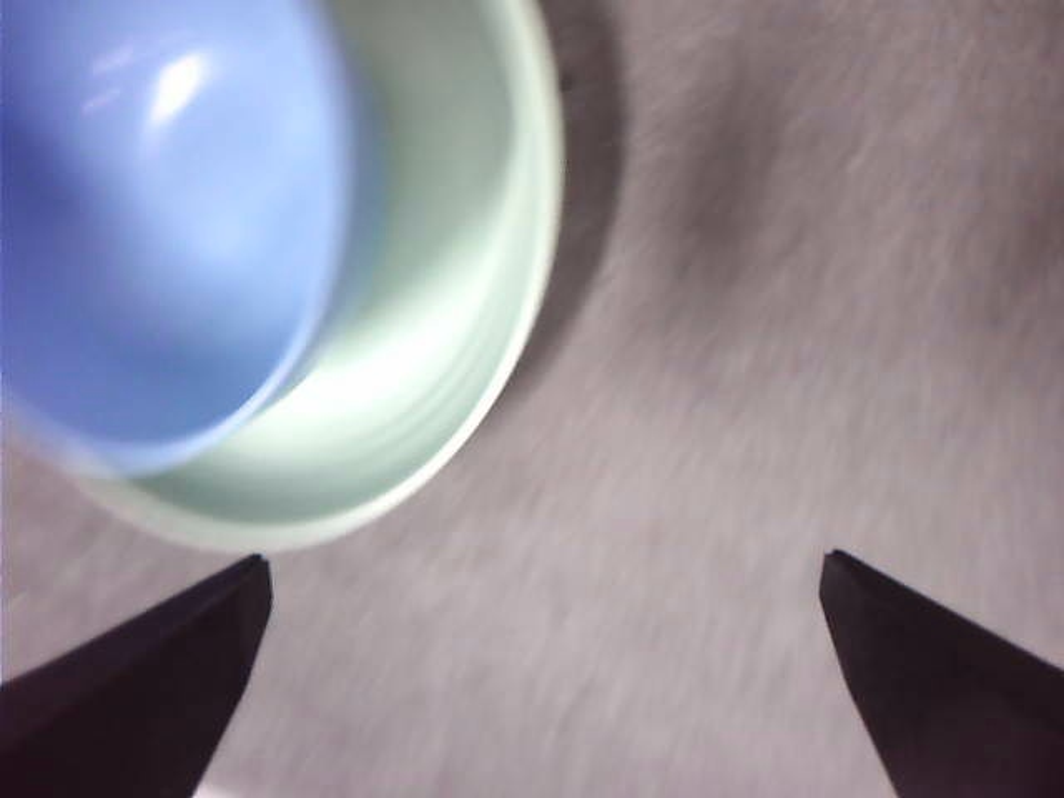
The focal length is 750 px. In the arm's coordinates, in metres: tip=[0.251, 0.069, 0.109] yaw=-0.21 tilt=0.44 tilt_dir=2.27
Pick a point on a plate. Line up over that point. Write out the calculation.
Plate: at (449, 316)
Going straight down, the gripper lands at: (662, 473)
Error right in the image ≈ -0.062 m
Error up in the image ≈ 0.043 m
Image right, in the arm's axes = (cos(yaw), sin(yaw)) = (cos(-0.21), sin(-0.21)) = (0.978, -0.208)
Image up, in the arm's axes = (-sin(yaw), cos(yaw)) = (0.208, 0.978)
Move = error right · image right + error up · image up = -0.062 · (0.978, -0.208) + 0.043 · (0.208, 0.978) = (-0.052, 0.055) m
New position = tip + move = (0.251, 0.069) + (-0.052, 0.055) = (0.199, 0.124) m
Length of the move = √((-0.052)² + 0.055²) = 0.076 m
Already lined up (within 0.02 m)? 0.076 ≥ 0.02, so no
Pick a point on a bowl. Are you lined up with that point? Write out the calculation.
Bowl: at (158, 216)
Going straight down, the gripper lands at: (662, 473)
Error right in the image ≈ -0.159 m
Error up in the image ≈ 0.074 m
Image right, in the arm's axes = (cos(yaw), sin(yaw)) = (cos(-0.21), sin(-0.21)) = (0.978, -0.208)
Image up, in the arm's axes = (-sin(yaw), cos(yaw)) = (0.208, 0.978)
Move = error right · image right + error up · image up = -0.159 · (0.978, -0.208) + 0.074 · (0.208, 0.978) = (-0.140, 0.105) m
New position = tip + move = (0.251, 0.069) + (-0.140, 0.105) = (0.111, 0.174) m
Length of the move = √((-0.140)² + 0.105²) = 0.175 m
Lined up (within 0.02 m)? 0.175 ≥ 0.02, so no
